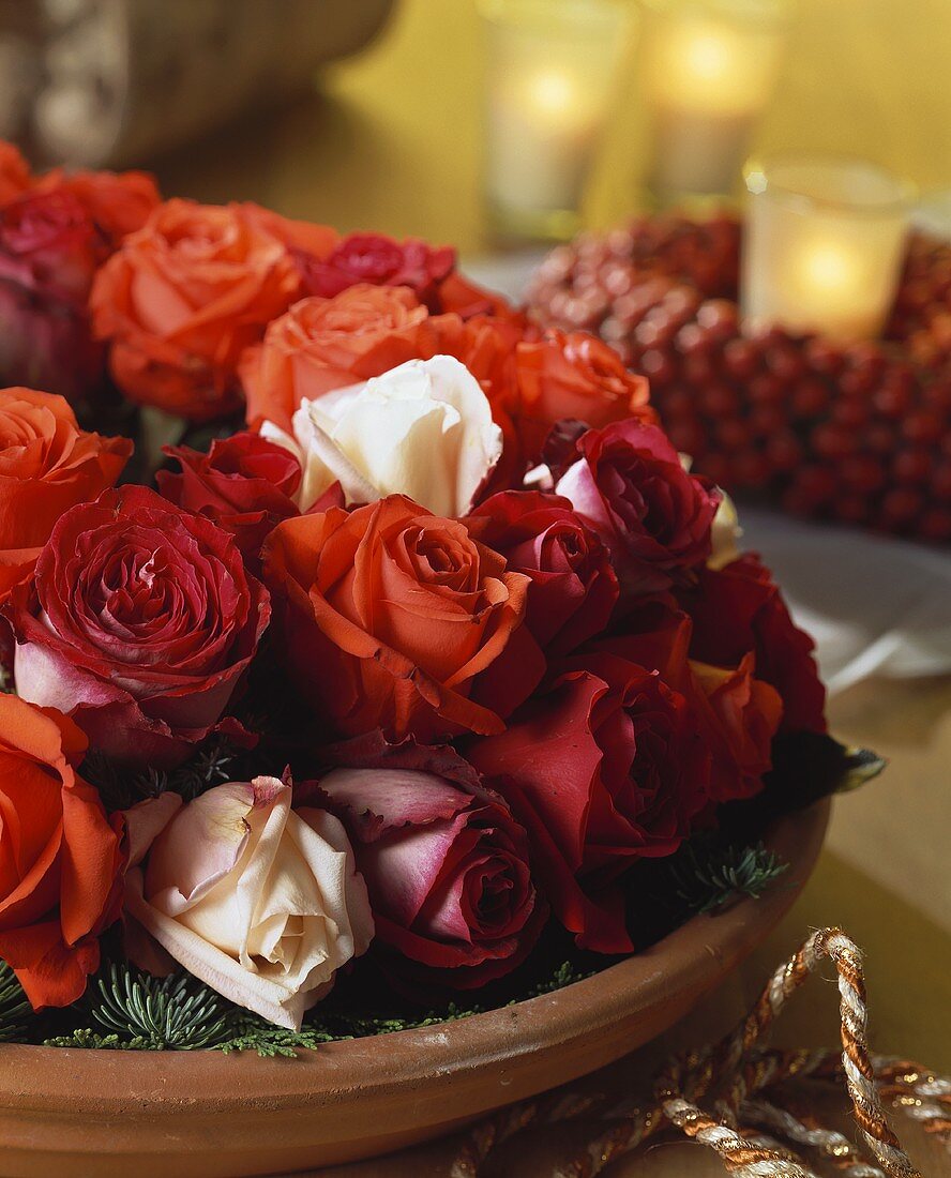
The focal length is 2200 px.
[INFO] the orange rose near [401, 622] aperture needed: 2.4 inches
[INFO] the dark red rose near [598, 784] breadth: 2.4 inches
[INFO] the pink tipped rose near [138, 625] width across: 2.2 inches
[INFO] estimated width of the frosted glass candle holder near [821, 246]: 2.4 inches
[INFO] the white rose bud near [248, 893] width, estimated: 2.0 inches
